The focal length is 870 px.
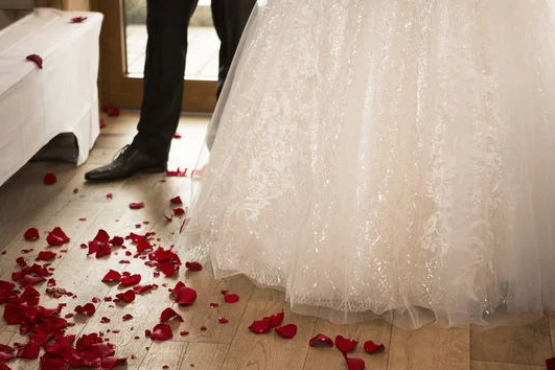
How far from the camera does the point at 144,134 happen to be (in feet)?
9.31

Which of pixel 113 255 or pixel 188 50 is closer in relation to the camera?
pixel 113 255

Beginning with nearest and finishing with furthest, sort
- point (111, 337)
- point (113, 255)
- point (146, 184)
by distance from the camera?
point (111, 337)
point (113, 255)
point (146, 184)

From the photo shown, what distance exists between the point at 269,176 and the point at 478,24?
1.93 ft

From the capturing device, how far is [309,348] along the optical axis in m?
1.86

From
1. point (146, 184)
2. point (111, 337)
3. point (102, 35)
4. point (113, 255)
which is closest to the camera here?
point (111, 337)

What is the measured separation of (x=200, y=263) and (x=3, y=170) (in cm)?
61

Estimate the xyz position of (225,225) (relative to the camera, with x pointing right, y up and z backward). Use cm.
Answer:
(-13, -10, -212)

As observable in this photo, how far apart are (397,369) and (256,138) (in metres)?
0.65

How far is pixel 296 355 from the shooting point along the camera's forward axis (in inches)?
72.3

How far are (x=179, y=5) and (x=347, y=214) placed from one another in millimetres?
1076

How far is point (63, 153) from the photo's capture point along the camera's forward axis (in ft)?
9.80

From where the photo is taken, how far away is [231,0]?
262cm

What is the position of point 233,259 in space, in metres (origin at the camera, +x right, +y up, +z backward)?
(-0.11, -0.18, -2.11)

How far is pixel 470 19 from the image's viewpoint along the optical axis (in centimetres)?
193

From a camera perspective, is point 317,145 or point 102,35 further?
point 102,35

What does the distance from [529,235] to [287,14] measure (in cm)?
76

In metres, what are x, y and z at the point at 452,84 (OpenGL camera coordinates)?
(0.39, 0.22, -1.94)

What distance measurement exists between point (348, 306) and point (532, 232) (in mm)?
442

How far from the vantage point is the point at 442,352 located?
72.6 inches

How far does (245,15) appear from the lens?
264cm

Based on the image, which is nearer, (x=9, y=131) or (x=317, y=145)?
(x=317, y=145)

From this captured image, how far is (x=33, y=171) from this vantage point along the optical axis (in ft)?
9.37
